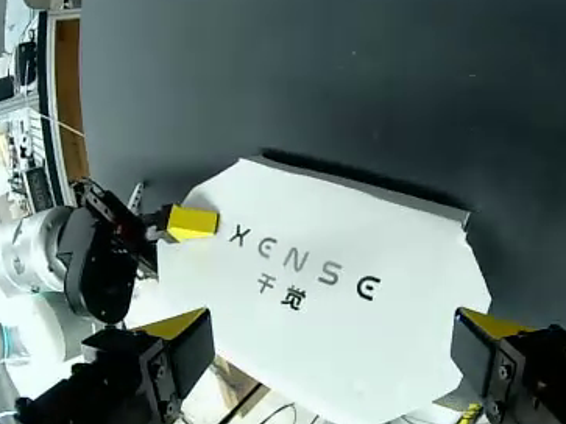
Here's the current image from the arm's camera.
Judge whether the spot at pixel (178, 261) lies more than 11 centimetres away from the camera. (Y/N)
Y.

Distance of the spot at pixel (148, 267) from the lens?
29.7 centimetres.

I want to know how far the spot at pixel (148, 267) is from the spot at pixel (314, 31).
25.7 centimetres.

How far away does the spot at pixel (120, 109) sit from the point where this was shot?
46.9 centimetres.

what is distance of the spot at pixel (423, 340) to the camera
16.8 centimetres.

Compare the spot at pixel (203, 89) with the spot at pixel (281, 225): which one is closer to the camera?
The spot at pixel (281, 225).

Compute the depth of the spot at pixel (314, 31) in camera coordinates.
23.7 centimetres.

